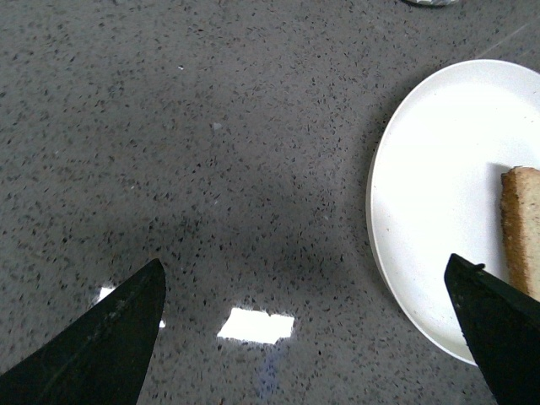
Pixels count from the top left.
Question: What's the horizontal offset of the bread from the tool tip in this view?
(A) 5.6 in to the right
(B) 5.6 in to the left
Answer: A

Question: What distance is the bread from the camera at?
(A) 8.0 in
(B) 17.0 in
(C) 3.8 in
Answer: A

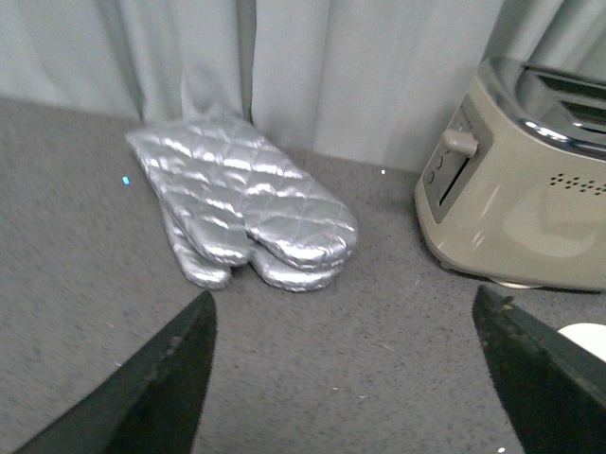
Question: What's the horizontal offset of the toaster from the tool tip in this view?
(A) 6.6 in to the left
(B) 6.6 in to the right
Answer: B

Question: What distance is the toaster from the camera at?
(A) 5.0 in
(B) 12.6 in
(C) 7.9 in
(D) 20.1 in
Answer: B

